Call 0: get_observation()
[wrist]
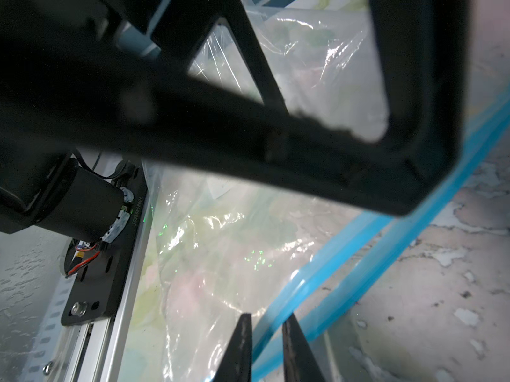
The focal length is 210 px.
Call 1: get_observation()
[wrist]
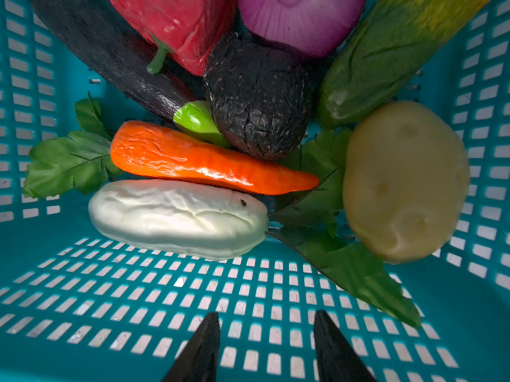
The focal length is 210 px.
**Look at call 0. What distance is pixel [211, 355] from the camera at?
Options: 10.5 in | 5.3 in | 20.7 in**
5.3 in

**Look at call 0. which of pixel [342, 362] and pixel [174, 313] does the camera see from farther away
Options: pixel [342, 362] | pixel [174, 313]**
pixel [174, 313]

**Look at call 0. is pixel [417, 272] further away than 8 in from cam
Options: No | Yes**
No

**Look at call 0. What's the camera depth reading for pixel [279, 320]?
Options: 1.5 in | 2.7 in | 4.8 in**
4.8 in

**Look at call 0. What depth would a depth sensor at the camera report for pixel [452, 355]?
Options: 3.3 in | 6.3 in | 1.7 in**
3.3 in

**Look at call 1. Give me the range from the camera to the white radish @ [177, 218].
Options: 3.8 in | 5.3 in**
5.3 in

